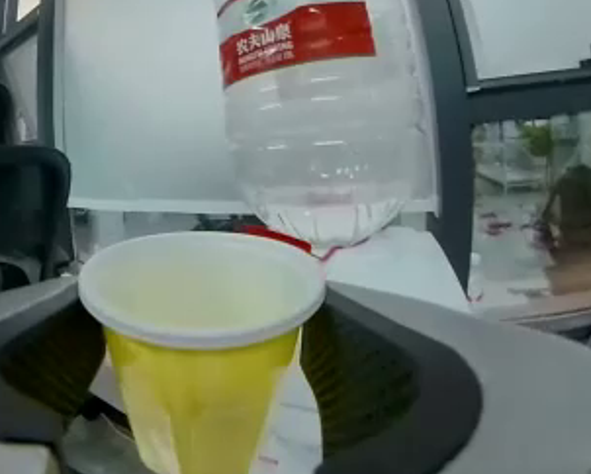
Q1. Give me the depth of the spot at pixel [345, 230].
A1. 0.322 metres or so.

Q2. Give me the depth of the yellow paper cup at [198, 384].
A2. 0.091 metres or so.

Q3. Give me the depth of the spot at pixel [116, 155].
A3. 1.025 metres or so.

